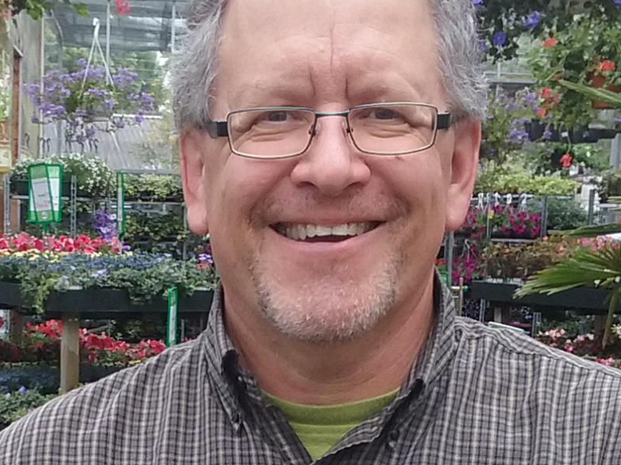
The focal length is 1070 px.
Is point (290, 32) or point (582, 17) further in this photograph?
point (582, 17)

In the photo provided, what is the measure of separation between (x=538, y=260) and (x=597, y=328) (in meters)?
0.63

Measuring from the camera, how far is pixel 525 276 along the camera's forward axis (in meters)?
6.61

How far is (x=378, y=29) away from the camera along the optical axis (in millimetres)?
1020

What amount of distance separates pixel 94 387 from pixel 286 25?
0.46 m

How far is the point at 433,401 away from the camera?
1.09m

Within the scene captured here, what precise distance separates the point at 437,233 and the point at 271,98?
0.70 ft

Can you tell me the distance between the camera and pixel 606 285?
4.61 meters

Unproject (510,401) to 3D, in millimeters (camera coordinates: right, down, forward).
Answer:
(199, 170, 1094)

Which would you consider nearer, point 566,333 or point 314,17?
point 314,17

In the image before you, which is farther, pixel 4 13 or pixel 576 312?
pixel 576 312

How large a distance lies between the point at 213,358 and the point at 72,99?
874cm

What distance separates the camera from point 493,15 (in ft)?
12.5

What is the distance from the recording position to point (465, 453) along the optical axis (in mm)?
1059

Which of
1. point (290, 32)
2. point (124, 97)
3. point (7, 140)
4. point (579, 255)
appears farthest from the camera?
point (7, 140)

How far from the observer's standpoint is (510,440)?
3.49 ft

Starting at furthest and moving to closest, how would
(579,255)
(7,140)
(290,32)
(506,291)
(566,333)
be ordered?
(7,140) → (566,333) → (506,291) → (579,255) → (290,32)

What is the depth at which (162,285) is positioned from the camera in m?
4.52

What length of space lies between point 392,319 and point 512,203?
8.69 meters

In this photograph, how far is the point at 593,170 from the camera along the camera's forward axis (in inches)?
588

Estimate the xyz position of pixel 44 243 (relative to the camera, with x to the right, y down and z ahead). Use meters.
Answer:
(-1.37, 0.06, 5.45)

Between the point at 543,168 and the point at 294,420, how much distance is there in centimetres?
1189

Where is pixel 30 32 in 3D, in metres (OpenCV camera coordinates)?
(-3.68, -2.64, 13.91)
